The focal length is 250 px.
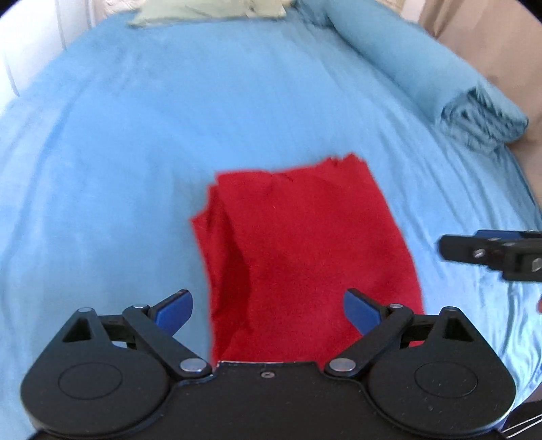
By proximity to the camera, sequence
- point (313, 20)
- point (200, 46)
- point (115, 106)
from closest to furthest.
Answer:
1. point (115, 106)
2. point (200, 46)
3. point (313, 20)

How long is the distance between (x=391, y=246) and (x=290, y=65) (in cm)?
51.0

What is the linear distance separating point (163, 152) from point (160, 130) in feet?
0.18

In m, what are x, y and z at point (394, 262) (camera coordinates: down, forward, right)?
(0.030, 0.264, 0.143)

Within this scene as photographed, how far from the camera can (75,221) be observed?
24.4 centimetres

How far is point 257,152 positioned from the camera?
343 millimetres

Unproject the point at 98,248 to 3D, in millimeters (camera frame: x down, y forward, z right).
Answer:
(14, 235, -187)

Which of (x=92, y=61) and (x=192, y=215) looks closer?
(x=192, y=215)

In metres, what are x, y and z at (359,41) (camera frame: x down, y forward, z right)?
(-0.642, 0.614, 0.301)

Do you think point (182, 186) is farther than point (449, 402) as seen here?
Yes

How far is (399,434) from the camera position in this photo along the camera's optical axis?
3.5 cm

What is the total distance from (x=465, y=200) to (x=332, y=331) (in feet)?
1.24

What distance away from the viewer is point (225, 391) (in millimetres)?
52

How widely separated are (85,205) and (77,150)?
0.428 ft

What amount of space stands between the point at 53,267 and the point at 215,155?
0.835 ft

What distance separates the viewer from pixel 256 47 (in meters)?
0.57

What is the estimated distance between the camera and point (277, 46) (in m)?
0.60

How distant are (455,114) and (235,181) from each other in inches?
21.86

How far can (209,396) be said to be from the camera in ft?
0.16

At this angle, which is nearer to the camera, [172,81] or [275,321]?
[275,321]

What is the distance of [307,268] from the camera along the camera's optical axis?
25.5 centimetres

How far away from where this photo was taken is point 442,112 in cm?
42.5

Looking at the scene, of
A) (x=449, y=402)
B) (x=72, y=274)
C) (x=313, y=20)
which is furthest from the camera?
(x=313, y=20)
